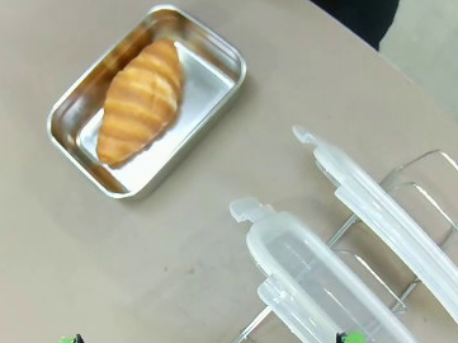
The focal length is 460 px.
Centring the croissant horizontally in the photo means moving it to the right.
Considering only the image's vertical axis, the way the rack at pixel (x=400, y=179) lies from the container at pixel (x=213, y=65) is down.
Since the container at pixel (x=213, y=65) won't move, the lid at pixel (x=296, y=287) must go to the left in the image to meet it.
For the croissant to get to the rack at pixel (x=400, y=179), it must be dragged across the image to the right.
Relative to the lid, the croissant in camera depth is farther.
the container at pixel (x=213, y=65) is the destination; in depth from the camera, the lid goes farther
